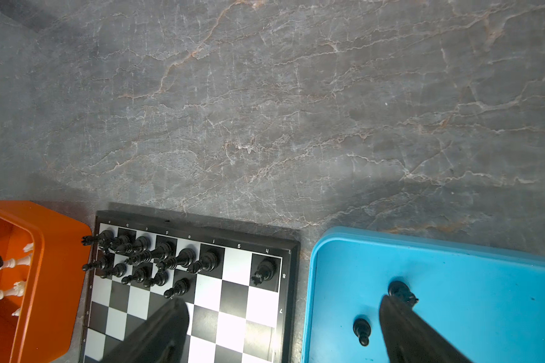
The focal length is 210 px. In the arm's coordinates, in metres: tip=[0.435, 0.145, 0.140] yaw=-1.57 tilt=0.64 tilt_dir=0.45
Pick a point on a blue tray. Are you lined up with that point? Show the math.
Blue tray: at (506, 302)
Going straight down, the gripper lands at: (307, 266)
Offset right in the image ≈ 0.150 m
Offset up in the image ≈ -0.029 m
Image right, in the arm's axes = (cos(yaw), sin(yaw)) = (cos(-1.57), sin(-1.57)) = (0.001, -1.000)
Image up, in the arm's axes = (-sin(yaw), cos(yaw)) = (1.000, 0.001)
Move = offset right × image right + offset up × image up = 0.150 × (0.001, -1.000) + (-0.029) × (1.000, 0.001) = (-0.029, -0.150) m
New position = tip + move = (0.435, 0.145) + (-0.029, -0.150) = (0.406, -0.005) m
Length of the move = √((-0.029)² + (-0.150)²) = 0.153 m
Lined up (within 0.02 m)? 0.153 ≥ 0.02, so no
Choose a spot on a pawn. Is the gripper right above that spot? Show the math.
Pawn: at (179, 288)
Going straight down, the gripper lands at: (307, 266)
Offset right in the image ≈ -0.147 m
Offset up in the image ≈ -0.039 m
Image right, in the arm's axes = (cos(yaw), sin(yaw)) = (cos(-1.57), sin(-1.57)) = (0.001, -1.000)
Image up, in the arm's axes = (-sin(yaw), cos(yaw)) = (1.000, 0.001)
Move = offset right × image right + offset up × image up = -0.147 × (0.001, -1.000) + (-0.039) × (1.000, 0.001) = (-0.039, 0.147) m
New position = tip + move = (0.435, 0.145) + (-0.039, 0.147) = (0.396, 0.292) m
Length of the move = √((-0.039)² + 0.147²) = 0.152 m
Lined up (within 0.02 m)? 0.152 ≥ 0.02, so no
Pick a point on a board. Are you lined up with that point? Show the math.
Board: at (238, 341)
Going straight down, the gripper lands at: (307, 266)
Offset right in the image ≈ -0.081 m
Offset up in the image ≈ -0.086 m
Image right, in the arm's axes = (cos(yaw), sin(yaw)) = (cos(-1.57), sin(-1.57)) = (0.001, -1.000)
Image up, in the arm's axes = (-sin(yaw), cos(yaw)) = (1.000, 0.001)
Move = offset right × image right + offset up × image up = -0.081 × (0.001, -1.000) + (-0.086) × (1.000, 0.001) = (-0.086, 0.081) m
New position = tip + move = (0.435, 0.145) + (-0.086, 0.081) = (0.349, 0.226) m
Length of the move = √((-0.086)² + 0.081²) = 0.118 m
Lined up (within 0.02 m)? 0.118 ≥ 0.02, so no
